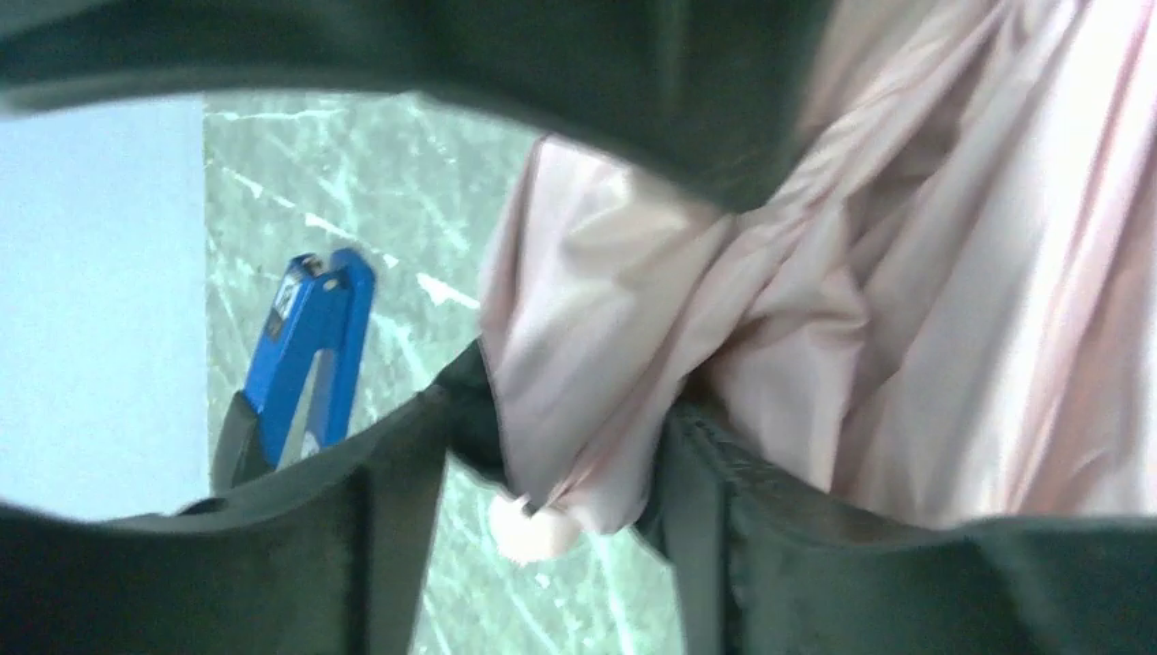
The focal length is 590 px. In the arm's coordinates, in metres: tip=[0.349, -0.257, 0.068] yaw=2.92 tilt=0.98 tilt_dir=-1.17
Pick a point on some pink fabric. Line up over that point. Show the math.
Pink fabric: pixel (905, 317)
Where the gripper would land: (552, 400)
Offset right in the picture: about 0.073 m
Offset up in the picture: about 0.026 m
Picture right, in the arm's axes = (cos(yaw), sin(yaw)) = (cos(2.92), sin(2.92)) = (-0.976, 0.220)
Picture up, in the arm's axes = (-sin(yaw), cos(yaw)) = (-0.220, -0.976)
Move = offset right * picture right + offset up * picture up = 0.073 * (-0.976, 0.220) + 0.026 * (-0.220, -0.976) = (-0.077, -0.009) m
Target = tip + move = (0.349, -0.257) + (-0.077, -0.009) = (0.272, -0.266) m
Length of the move = sqrt((-0.077)^2 + (-0.009)^2) = 0.078 m
Lined up before the move (within 0.02 m)? 0.078 >= 0.02, so no
